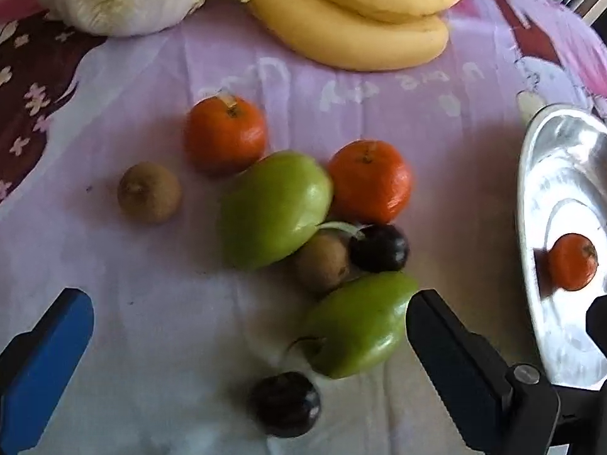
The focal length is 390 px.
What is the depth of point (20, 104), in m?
0.180
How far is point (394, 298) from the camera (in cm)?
14.3
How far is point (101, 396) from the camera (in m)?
0.132
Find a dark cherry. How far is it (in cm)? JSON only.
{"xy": [285, 403], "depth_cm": 12.8}
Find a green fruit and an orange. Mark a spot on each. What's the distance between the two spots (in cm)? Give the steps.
Green fruit: pixel (275, 204), depth: about 14.7 cm
Orange: pixel (373, 181), depth: about 16.2 cm
Offset across the image: about 4.5 cm
Depth offset = 16.2 - 14.7 = 1.5 cm
Straight-line distance = sqrt(offset across the image^2 + depth offset^2) = sqrt(4.5^2 + 1.5^2) = 4.7 cm
